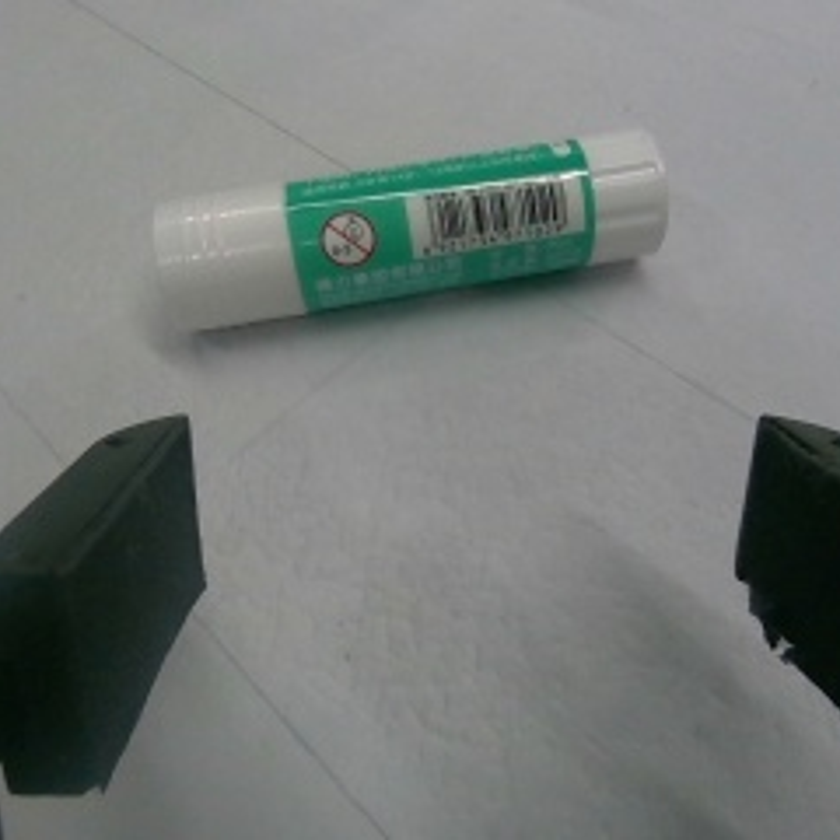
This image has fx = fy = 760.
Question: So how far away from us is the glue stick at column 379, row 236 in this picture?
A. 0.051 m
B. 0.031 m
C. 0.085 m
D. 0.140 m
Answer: D.

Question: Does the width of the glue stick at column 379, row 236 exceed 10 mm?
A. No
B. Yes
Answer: B.

